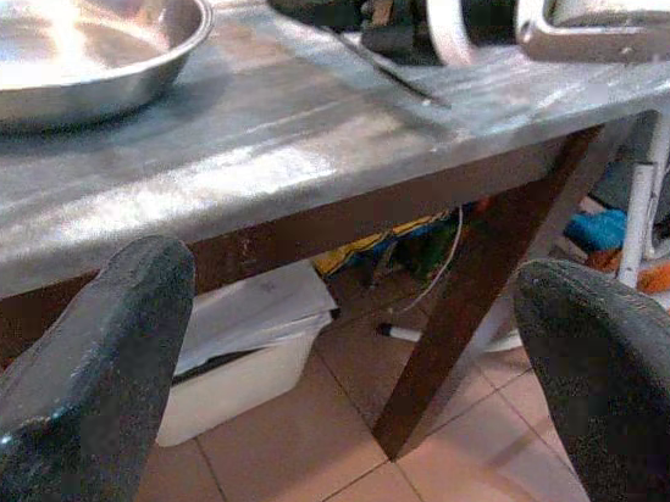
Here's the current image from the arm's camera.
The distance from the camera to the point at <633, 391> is 6.8 cm.
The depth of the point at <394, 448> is 85.5 cm.
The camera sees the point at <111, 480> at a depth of 6.6 cm.
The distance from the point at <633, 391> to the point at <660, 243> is 88.5 cm.
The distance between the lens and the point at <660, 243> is 80.8 cm.
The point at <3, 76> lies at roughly 21.3 cm from the camera.
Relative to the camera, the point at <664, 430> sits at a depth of 6.3 cm.
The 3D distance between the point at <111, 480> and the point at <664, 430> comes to 7.2 cm.
